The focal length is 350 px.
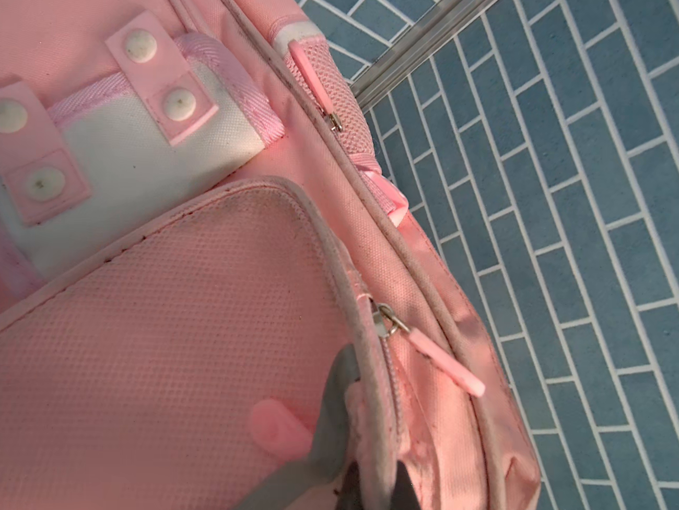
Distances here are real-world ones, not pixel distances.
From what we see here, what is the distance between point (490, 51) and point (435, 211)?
205 mm

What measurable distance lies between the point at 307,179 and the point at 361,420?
0.118 metres

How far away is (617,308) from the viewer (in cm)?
37.4

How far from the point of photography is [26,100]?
0.169 m

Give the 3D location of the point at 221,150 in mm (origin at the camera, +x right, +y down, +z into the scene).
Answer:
(-56, -47, 181)

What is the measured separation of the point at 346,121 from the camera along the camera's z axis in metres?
0.201

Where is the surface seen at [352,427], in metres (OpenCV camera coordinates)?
(0.004, 0.040, 0.087)

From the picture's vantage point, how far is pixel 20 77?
17.5 cm

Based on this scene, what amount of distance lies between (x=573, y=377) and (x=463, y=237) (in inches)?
8.65

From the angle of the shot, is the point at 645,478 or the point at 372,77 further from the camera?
the point at 372,77

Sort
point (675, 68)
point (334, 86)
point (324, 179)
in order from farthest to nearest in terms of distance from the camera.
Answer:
point (675, 68)
point (334, 86)
point (324, 179)

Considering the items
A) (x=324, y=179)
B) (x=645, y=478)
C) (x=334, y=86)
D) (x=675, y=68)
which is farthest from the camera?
(x=645, y=478)

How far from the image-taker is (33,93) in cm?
17.4

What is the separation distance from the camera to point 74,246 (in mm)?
165

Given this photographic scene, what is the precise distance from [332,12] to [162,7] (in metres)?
0.296

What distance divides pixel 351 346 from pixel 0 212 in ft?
0.513

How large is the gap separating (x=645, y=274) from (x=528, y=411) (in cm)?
22.3

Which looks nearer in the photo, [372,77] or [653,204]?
[653,204]

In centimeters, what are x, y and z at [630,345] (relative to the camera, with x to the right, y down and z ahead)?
(33.7, 9.8, 36.8)

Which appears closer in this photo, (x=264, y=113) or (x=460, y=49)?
(x=264, y=113)

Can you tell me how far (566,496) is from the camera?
0.432m

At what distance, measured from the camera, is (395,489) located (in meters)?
0.077

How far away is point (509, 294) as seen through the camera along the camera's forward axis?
1.490 ft
